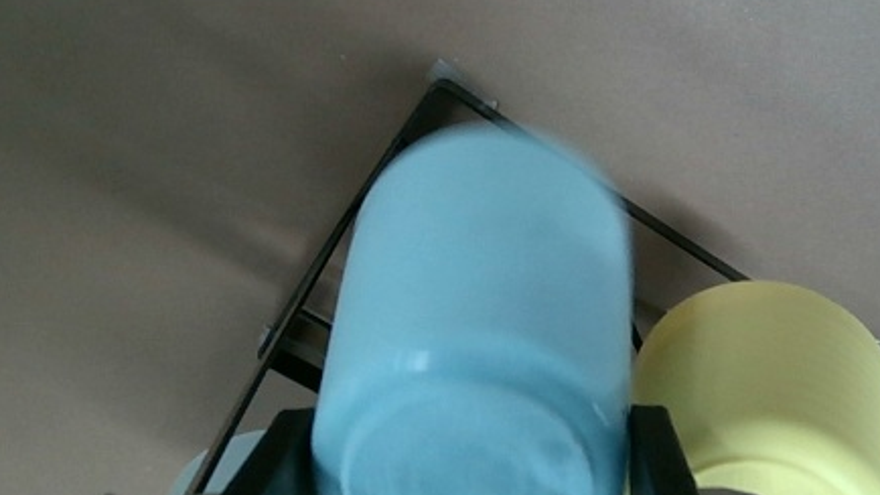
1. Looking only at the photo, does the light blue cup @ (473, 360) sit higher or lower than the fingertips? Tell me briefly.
In the photo, the light blue cup @ (473, 360) appears higher than the fingertips.
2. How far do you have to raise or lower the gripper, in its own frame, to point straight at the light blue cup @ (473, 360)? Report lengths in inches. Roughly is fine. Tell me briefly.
Jog 1 inch up.
